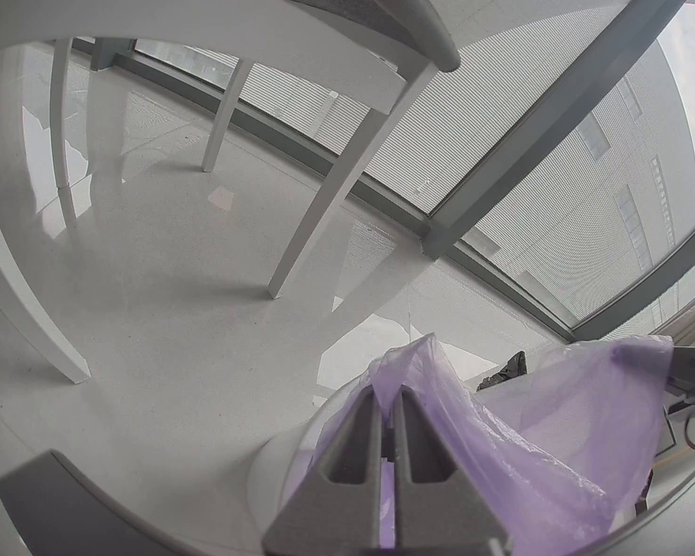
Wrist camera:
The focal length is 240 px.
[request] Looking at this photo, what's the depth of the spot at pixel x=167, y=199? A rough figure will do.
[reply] 426 mm
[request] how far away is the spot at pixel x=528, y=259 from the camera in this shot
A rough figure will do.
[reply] 943 mm
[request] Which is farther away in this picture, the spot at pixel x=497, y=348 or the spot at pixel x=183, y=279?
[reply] the spot at pixel x=497, y=348
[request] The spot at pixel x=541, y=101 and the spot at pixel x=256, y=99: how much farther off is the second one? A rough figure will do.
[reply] 187 mm
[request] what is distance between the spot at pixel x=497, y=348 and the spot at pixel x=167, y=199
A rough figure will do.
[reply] 1024 mm
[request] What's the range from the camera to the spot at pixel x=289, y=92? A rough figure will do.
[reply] 667 mm
